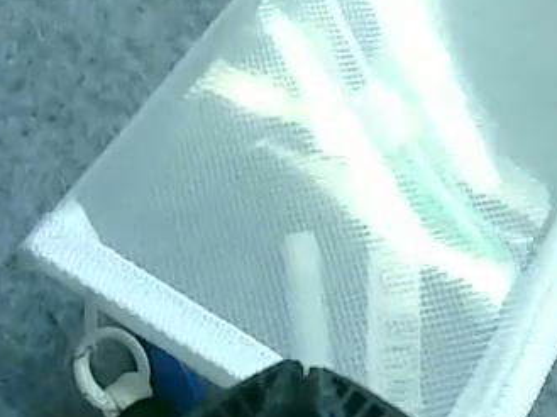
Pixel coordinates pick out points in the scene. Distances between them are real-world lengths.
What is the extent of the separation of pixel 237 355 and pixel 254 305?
3.5cm

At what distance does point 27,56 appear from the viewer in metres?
0.263

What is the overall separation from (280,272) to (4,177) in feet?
0.304

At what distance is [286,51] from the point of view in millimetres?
256

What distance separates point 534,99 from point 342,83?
0.064 metres

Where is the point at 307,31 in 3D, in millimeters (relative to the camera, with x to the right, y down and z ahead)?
(10, -59, 259)

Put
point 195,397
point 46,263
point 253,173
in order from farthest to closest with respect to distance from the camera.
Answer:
point 253,173 → point 195,397 → point 46,263

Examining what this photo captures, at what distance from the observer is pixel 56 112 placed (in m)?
0.255

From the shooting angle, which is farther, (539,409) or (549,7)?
(549,7)

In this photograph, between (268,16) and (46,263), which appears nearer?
(46,263)

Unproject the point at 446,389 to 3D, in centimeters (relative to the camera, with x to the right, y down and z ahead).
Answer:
(4.7, 5.0, 20.7)

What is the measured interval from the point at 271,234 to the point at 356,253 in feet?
0.085

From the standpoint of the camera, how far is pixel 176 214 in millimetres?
230

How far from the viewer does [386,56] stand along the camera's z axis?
0.835ft

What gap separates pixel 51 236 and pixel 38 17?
11.5 cm

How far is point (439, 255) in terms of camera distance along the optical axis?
0.741 feet

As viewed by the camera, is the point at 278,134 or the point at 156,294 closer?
the point at 156,294

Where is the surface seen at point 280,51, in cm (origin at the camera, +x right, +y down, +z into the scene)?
(0.1, -5.2, 25.6)

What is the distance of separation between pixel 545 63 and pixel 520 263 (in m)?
0.074

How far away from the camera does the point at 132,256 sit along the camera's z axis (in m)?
0.223

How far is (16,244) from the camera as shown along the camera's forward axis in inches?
9.42

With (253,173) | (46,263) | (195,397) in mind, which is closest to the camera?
(46,263)

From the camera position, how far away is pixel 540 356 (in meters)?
0.189
